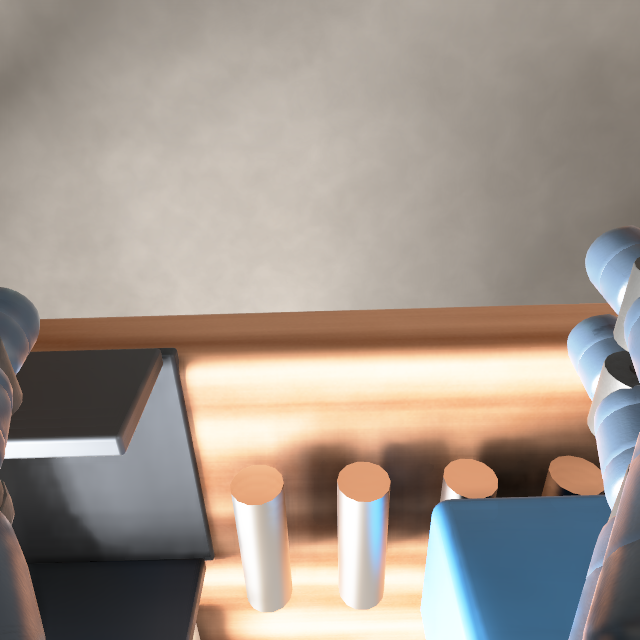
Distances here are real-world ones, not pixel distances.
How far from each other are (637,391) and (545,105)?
3.200 feet

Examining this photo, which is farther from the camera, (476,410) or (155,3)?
(155,3)

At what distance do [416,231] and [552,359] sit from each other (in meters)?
0.819

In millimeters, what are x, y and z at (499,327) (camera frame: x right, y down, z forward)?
(91, 4, 267)

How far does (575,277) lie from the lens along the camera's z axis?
43.29 inches

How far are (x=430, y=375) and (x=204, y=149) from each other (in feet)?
2.703

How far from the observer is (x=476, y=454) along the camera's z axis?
28.2 centimetres

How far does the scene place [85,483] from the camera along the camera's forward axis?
0.284 m

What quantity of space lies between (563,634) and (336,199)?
89.1 cm

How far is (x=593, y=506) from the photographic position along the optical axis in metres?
0.236

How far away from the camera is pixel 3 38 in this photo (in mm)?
866

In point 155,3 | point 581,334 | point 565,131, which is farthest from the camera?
point 565,131

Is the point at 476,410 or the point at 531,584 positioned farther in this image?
the point at 476,410

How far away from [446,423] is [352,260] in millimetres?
821

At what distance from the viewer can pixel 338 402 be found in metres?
0.263

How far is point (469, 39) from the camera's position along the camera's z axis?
0.877 m

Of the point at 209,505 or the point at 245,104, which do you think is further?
the point at 245,104

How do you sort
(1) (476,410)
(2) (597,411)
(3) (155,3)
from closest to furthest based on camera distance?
(2) (597,411), (1) (476,410), (3) (155,3)

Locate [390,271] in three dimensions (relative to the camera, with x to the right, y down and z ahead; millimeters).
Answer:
(145, -100, 1087)

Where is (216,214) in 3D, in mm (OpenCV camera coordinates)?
(-200, -204, 1021)

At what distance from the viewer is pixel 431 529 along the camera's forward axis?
246 millimetres

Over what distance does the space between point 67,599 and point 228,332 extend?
179 mm

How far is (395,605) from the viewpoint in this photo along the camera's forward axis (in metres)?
0.349
